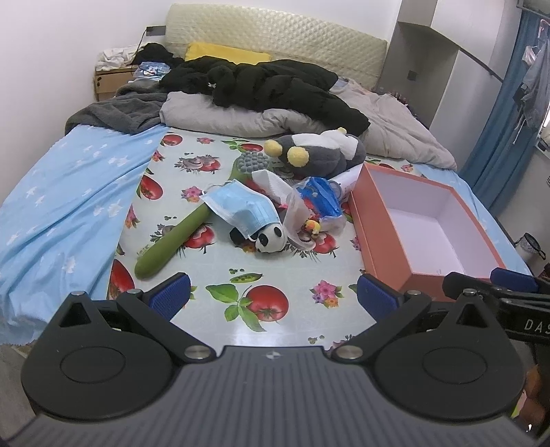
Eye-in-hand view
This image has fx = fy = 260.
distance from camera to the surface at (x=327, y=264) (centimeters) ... 49
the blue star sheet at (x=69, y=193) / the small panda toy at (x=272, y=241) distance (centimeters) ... 50
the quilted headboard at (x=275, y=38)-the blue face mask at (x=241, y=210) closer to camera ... blue face mask
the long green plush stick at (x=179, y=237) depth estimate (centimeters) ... 44
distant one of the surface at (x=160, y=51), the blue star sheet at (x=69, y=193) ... surface at (x=160, y=51)
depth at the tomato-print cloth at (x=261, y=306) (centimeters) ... 39
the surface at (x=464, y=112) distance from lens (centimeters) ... 172
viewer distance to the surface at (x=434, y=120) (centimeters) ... 179
